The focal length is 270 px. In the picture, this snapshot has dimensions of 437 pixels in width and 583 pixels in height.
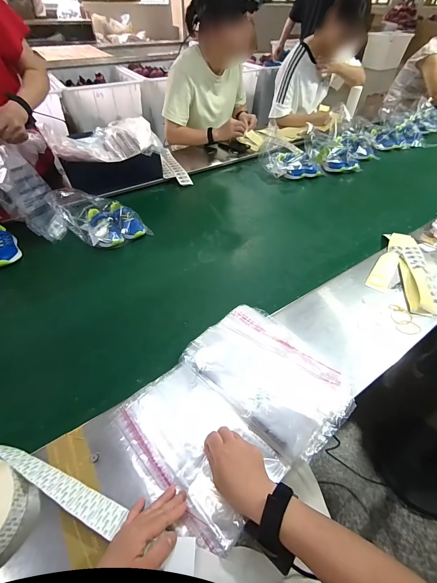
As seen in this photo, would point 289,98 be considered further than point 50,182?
Yes

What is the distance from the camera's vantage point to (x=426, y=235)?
0.87 metres

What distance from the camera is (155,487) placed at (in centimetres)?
41.0

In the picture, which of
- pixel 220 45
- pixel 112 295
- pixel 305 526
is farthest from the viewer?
pixel 220 45

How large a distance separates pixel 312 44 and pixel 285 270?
132.2 cm

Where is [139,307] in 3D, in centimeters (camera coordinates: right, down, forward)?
(-20.1, 4.2, 67.5)

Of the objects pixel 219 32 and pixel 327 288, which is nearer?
pixel 327 288

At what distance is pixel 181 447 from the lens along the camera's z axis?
447 mm

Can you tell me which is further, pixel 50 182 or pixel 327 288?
pixel 50 182

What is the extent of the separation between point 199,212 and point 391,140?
1.19 metres

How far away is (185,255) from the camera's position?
2.671ft

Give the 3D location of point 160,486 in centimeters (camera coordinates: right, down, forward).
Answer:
(-9.0, 30.2, 41.1)

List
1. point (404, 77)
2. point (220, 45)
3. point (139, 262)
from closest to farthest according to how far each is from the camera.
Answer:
point (139, 262) < point (220, 45) < point (404, 77)

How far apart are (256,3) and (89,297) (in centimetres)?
117.2

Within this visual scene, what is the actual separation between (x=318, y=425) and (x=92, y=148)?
1.27 m

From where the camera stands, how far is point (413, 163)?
1.36 m

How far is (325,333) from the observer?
1.936 ft

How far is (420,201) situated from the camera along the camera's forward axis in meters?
1.08

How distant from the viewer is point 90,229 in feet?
2.68

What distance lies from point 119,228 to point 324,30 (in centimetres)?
141.0

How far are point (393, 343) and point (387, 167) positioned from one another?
1.14m

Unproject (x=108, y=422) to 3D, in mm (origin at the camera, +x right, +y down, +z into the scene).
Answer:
(-194, 232, 469)

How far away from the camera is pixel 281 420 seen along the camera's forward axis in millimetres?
439
